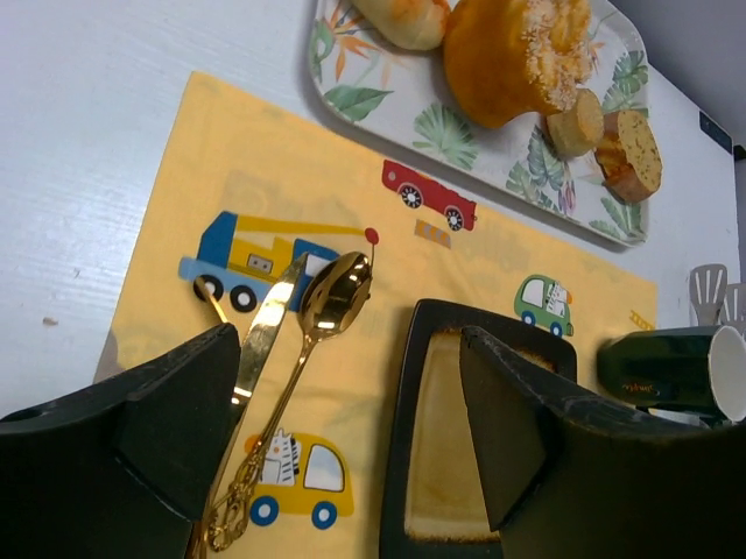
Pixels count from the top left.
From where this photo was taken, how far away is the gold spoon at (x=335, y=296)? 12.0 inches
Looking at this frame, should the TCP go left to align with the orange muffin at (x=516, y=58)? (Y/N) N
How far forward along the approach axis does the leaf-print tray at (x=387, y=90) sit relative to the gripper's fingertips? 11.1 inches
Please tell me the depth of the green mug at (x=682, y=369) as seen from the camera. 15.9 inches
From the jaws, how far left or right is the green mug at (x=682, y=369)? 11.3 inches to the right
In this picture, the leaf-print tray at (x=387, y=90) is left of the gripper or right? right
